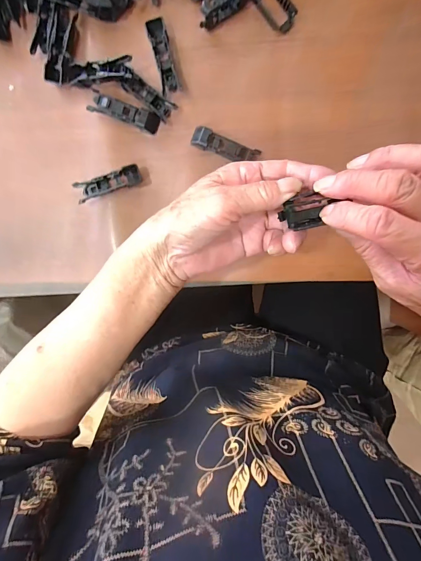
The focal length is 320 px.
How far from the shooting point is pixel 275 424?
0.28 metres

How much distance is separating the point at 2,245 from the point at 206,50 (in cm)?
29.3

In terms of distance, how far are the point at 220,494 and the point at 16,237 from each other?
0.32 meters

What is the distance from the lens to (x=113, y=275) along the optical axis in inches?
9.72

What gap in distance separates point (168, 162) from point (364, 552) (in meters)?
0.34

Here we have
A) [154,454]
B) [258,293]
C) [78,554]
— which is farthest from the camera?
[258,293]

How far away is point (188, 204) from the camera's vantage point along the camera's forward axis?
223 millimetres

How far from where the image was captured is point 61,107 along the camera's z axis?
0.33 meters

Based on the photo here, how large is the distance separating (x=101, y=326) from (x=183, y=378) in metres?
0.14

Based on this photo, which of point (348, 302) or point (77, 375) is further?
point (348, 302)

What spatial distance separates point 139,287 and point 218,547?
17.0 centimetres

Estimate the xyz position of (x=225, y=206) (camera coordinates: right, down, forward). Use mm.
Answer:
(10, -49, 211)

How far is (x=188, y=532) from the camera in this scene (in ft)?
0.62

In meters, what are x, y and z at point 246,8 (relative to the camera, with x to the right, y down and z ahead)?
(0.034, -0.260, 0.304)

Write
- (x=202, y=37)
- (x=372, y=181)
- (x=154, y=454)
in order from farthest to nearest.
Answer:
(x=202, y=37) → (x=154, y=454) → (x=372, y=181)

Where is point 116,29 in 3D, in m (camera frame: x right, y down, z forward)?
(-0.093, -0.249, 0.316)

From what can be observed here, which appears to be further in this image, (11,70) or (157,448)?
(11,70)

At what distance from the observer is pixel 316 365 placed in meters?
0.38

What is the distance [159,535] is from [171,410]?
0.12m

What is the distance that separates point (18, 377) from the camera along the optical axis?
24.5 cm

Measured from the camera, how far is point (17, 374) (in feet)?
0.81

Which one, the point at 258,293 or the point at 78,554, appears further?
the point at 258,293

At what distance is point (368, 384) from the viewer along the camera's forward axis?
0.39 meters
